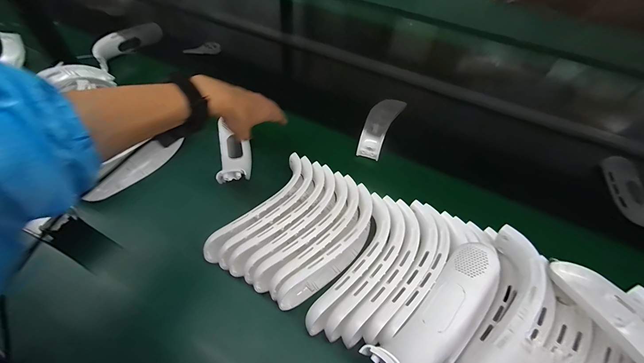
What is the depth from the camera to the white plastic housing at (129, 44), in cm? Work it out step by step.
Edge pixels: (96, 59), (156, 23)
Physical span across the line of sight ≈ 17.8 cm
Apparent span = √((156 - 96)² + (59 - 23)²) = 70 px
Focal length ≈ 270 px
Distance = focal length × physical span / apparent span = 270 × 17.8 / 70 = 68.7 cm
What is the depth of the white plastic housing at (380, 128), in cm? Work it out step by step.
Edge pixels: (392, 99), (363, 156)
Physical span across the line of sight ≈ 13.1 cm
Apparent span = √((392 - 363)² + (156 - 99)²) = 64 px
Distance = focal length × physical span / apparent span = 270 × 13.1 / 64 = 55.3 cm
